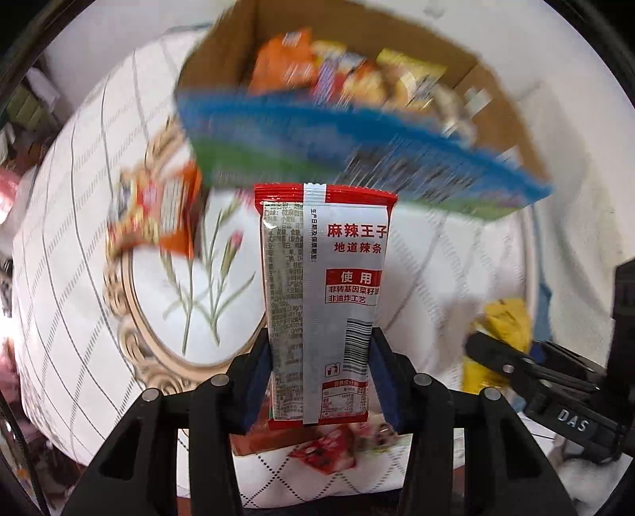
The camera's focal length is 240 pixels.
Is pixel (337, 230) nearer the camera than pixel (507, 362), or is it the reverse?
pixel (337, 230)

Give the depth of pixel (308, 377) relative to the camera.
approximately 10.9 cm

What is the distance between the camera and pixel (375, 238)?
approximately 9.2 cm

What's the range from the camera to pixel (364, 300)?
approximately 10.0 cm

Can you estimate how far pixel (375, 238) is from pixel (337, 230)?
approximately 1.5 cm

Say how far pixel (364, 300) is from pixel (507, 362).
approximately 11.2 cm

